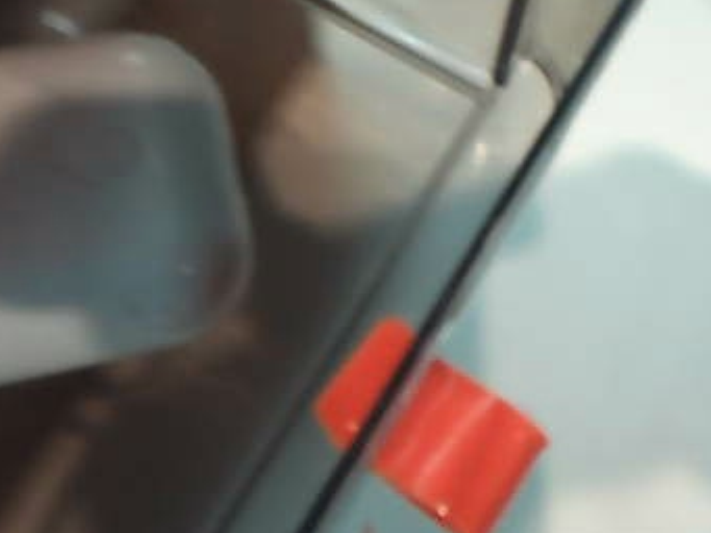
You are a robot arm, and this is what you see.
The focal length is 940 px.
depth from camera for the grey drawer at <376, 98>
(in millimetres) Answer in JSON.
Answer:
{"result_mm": 256}
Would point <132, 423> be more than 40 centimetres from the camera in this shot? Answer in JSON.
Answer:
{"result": false}
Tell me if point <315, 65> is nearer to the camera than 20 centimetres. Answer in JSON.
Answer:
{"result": false}
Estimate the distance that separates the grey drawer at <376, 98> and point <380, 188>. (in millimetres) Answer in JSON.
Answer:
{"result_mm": 26}
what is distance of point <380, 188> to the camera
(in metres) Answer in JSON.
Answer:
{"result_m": 0.248}
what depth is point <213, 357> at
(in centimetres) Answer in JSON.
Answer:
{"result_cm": 23.5}
